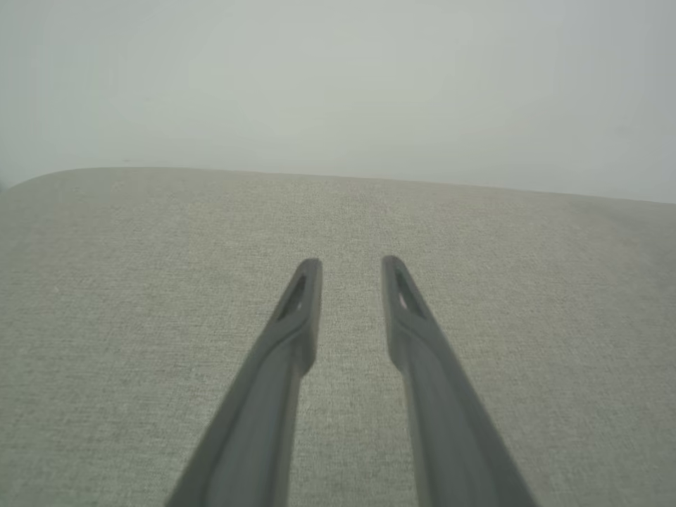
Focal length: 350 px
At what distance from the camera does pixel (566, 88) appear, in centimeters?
roughly 55.8 centimeters
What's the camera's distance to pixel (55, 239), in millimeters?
roughly 314 millimeters
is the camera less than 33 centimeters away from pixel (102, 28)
no
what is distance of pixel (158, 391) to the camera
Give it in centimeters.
roughly 20.0 centimeters
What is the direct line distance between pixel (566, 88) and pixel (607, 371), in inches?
roughly 21.7 inches
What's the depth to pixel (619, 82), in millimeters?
roughly 549 millimeters
